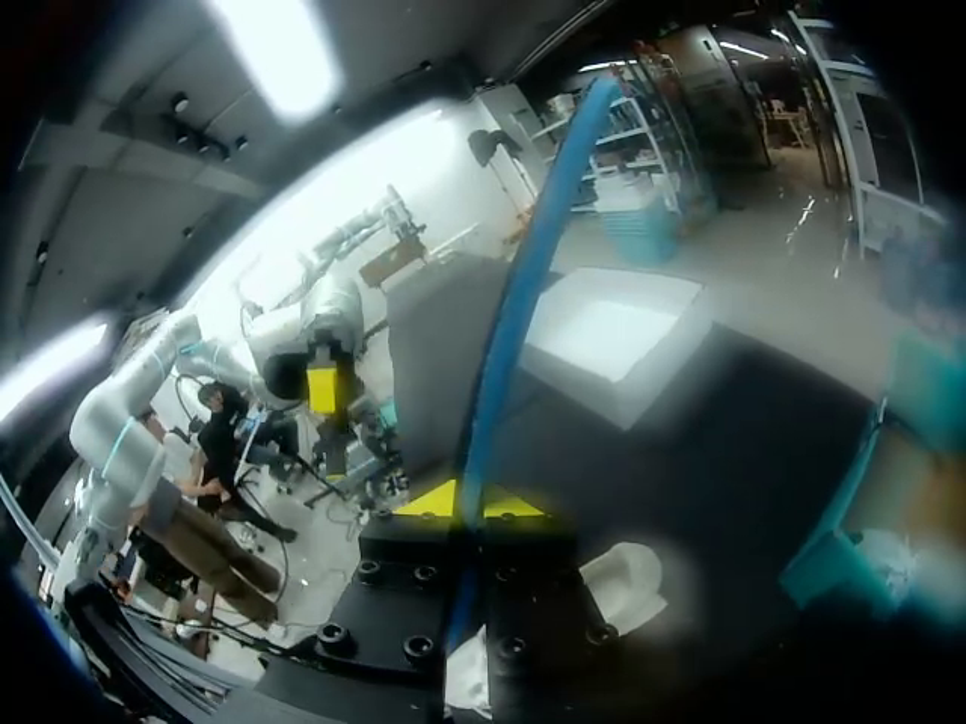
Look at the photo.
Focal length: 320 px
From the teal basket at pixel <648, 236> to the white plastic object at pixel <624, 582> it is 249.3 cm.
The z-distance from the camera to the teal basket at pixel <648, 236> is 204.6 cm.
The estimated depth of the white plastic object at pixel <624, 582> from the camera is 23.0 cm.
